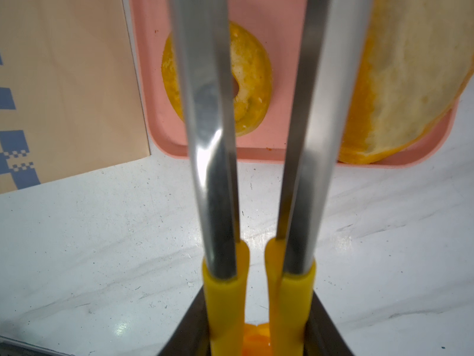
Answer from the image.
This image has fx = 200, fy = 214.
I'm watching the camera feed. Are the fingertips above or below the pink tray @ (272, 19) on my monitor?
Below.
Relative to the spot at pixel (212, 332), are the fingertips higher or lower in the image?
Higher.
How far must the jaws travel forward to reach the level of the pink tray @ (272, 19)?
14.3cm.
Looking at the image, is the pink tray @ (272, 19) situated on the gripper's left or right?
Right.
